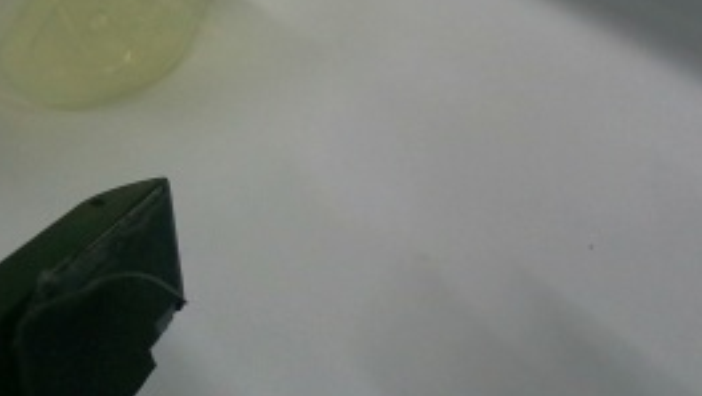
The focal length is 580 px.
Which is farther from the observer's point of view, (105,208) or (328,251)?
(328,251)

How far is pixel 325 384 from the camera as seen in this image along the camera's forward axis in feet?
0.439

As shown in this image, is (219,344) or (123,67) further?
(123,67)

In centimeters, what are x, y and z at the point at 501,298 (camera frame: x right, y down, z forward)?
(3.6, 2.4, 13.7)

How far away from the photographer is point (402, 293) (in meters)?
0.141

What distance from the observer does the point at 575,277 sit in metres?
0.136

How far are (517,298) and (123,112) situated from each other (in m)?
0.126

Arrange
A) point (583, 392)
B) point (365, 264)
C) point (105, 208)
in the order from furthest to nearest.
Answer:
point (365, 264), point (583, 392), point (105, 208)

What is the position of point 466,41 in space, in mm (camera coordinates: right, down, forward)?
(36, -49, 175)

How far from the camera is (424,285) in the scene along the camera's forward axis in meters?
0.141

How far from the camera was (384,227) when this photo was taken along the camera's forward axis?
15.0cm

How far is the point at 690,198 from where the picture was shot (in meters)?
0.142

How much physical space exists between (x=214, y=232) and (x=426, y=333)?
0.061 m

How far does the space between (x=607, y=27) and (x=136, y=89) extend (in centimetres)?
14.7

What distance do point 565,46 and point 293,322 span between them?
0.371 ft

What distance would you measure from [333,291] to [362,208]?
23 mm

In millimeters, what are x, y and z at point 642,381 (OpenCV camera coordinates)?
(64, 40, 124)

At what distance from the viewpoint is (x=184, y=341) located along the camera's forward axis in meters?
0.143

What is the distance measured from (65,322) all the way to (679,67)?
16.7 cm

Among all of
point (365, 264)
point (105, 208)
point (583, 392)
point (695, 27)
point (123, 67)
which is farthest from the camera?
point (123, 67)

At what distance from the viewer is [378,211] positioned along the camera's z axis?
0.499ft

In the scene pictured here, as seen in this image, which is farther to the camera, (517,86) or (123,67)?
(123,67)

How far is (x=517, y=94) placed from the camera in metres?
0.164
